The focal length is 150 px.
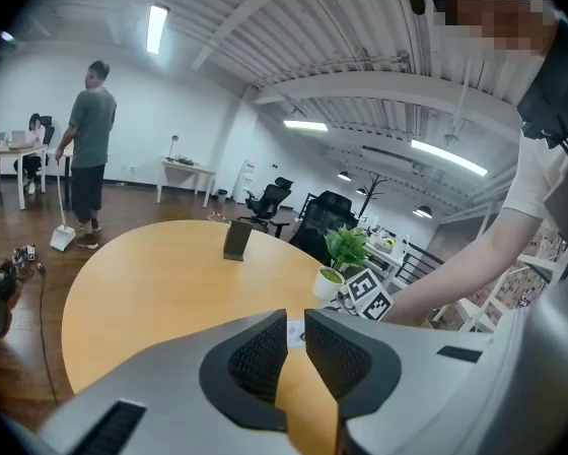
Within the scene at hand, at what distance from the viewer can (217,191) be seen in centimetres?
381.7

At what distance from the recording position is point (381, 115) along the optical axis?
2.32 m

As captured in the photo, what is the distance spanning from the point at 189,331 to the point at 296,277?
463mm

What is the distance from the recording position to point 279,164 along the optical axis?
16.837 feet

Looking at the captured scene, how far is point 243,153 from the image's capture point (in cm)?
389.2

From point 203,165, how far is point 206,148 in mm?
407

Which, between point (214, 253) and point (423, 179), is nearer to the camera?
point (214, 253)

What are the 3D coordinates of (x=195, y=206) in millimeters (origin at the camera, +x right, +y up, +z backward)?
(-1820, 427, -2921)

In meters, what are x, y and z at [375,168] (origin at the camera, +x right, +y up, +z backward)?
(3.095, 2.048, -4.506)

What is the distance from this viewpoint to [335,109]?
9.655 feet

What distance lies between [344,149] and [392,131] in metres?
2.39

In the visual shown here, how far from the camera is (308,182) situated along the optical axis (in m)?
6.08

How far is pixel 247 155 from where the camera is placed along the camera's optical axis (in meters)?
4.25

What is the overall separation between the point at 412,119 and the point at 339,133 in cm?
220.2

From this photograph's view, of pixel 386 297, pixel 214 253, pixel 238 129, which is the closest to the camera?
pixel 386 297

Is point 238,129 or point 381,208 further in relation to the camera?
point 381,208

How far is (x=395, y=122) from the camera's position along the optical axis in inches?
90.35
